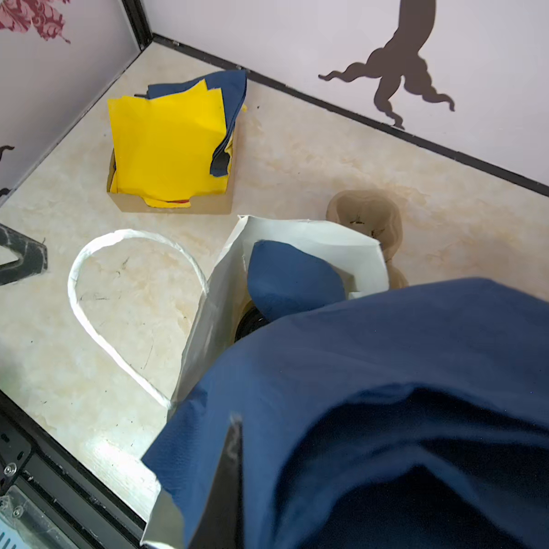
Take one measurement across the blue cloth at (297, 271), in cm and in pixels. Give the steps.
Actual size ≈ 7.3 cm
Edges: (247, 286), (328, 263)
Apparent size = sqrt((328 - 247)^2 + (286 - 263)^2) = 84 px
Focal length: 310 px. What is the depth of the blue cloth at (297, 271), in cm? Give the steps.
Distance from the camera = focal length * actual size / apparent size = 310 * 7.3 / 84 = 26.9 cm
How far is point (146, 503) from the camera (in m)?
0.404
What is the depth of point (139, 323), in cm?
49.1
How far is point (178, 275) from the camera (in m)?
0.514
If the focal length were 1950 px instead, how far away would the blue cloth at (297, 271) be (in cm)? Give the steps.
Distance from the camera = focal length * actual size / apparent size = 1950 * 7.3 / 84 = 169.5 cm
